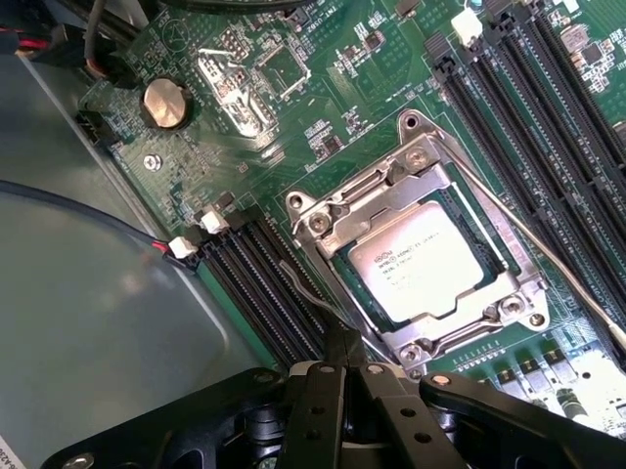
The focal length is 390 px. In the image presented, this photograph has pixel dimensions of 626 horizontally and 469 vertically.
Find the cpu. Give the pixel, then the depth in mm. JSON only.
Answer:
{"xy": [421, 265], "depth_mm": 154}

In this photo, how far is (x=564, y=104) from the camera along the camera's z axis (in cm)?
13.3

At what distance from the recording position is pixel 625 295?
0.469 ft

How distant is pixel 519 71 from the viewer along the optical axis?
13.2 centimetres

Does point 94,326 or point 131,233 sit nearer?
point 94,326

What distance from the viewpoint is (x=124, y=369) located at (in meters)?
0.133

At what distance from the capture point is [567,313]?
0.153m

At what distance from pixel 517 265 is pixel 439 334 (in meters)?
0.042

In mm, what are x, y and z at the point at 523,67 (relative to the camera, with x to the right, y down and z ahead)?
(73, -59, 132)

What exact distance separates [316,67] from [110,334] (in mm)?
126

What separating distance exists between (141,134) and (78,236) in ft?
0.187

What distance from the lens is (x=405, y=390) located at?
0.094 metres

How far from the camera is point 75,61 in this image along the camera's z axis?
0.149 m

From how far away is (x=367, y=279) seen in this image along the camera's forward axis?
161 mm

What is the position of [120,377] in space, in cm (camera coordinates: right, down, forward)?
(-6.5, 4.7, 13.0)

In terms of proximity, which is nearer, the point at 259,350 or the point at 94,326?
the point at 94,326

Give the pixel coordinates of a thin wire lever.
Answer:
[307, 295]

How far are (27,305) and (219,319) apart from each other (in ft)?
0.274

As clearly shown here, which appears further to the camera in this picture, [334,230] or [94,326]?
[334,230]
